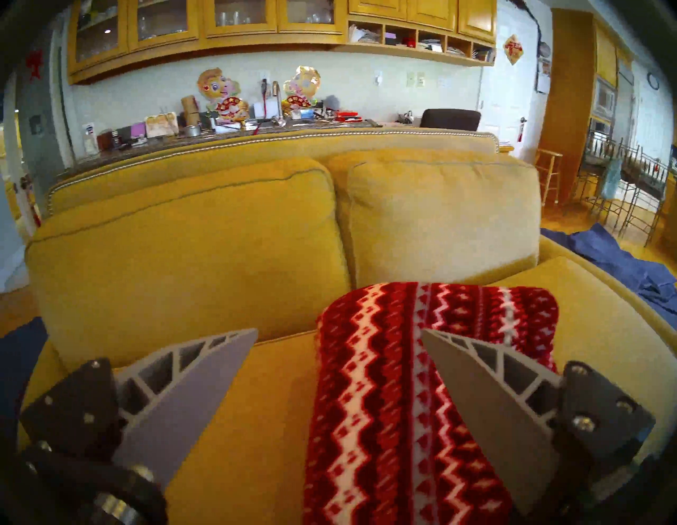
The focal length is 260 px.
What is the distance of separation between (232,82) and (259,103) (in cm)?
22.7

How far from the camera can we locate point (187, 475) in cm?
22.9

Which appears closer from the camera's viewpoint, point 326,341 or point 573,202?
point 326,341

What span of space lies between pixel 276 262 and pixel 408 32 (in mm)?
2029

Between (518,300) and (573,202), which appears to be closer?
(518,300)

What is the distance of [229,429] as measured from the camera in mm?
280

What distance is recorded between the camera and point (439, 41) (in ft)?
5.39

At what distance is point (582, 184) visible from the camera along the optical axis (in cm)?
255.1

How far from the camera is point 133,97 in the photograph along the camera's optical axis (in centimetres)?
138.5

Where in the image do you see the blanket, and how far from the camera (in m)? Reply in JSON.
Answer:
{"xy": [388, 403], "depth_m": 0.182}

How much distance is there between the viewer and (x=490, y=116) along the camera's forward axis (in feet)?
7.83

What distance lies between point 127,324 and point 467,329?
49.6 cm

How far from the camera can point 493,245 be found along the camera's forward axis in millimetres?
593

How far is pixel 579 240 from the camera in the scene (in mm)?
1949

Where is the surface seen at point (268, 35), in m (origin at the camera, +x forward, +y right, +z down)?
(1.287, -0.404, -1.310)

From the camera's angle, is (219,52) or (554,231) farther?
(554,231)

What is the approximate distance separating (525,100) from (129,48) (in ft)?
11.71

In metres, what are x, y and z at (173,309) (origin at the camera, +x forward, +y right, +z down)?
(0.396, -0.270, 0.078)
